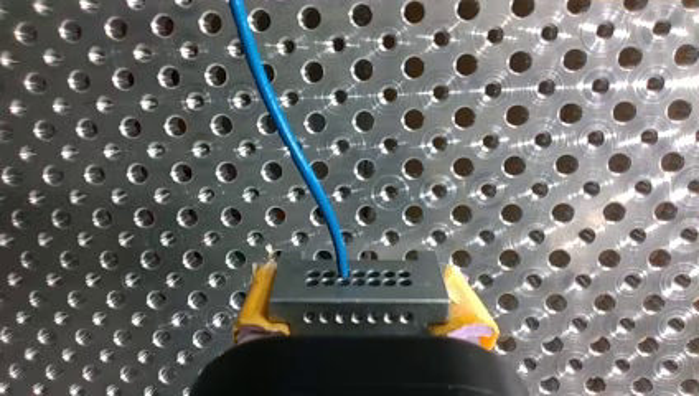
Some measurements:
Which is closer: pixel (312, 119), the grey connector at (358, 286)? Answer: grey connector at (358, 286)
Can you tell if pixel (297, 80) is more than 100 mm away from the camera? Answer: yes
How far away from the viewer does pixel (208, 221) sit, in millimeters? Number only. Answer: 221
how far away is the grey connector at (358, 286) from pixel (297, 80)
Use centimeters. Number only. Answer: 11.3
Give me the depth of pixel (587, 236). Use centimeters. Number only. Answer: 20.7
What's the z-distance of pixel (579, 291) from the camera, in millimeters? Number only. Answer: 213
